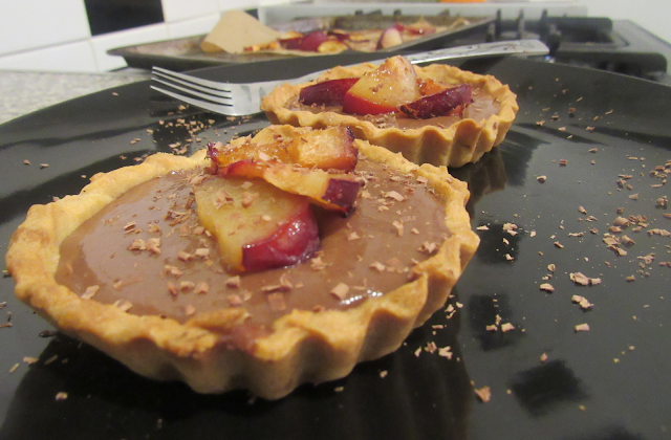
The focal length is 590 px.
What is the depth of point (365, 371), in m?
0.141
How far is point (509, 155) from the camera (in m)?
0.225
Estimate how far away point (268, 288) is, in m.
0.135
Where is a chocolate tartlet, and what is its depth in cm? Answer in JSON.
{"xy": [220, 307], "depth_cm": 13.4}
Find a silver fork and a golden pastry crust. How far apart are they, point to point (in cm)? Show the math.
Silver fork: at (258, 90), depth ≈ 25.8 cm
Golden pastry crust: at (410, 140), depth ≈ 20.7 cm
Gap across the image ≈ 6.6 cm
Depth gap = 25.8 - 20.7 = 5.1 cm
Straight-line distance = √(gap across the image² + depth gap²) = √(6.6² + 5.1²) = 8.3 cm
